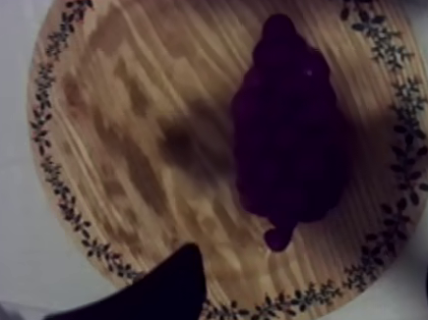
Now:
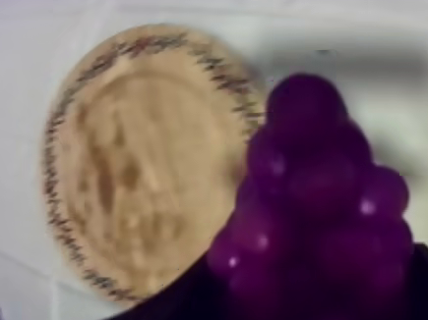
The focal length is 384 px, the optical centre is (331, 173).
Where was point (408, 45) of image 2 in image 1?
out of view
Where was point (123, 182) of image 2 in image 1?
[166, 159]
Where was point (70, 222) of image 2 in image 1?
[113, 244]
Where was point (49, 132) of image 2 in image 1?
[39, 136]
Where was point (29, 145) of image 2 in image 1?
[21, 168]
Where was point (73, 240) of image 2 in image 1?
[126, 265]
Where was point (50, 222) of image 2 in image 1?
[88, 254]
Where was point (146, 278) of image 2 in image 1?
[249, 279]
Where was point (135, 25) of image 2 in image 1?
out of view
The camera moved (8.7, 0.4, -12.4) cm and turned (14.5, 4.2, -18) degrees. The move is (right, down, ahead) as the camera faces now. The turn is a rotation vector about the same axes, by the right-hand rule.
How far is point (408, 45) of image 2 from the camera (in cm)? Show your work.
Match in image 1: out of view, so can't triangulate
Estimated depth ≈ 33.5 cm
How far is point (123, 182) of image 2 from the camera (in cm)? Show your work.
Match in image 1: (166, 159)
Lens distortion: too large to triangulate
Estimated depth ≈ 36.2 cm
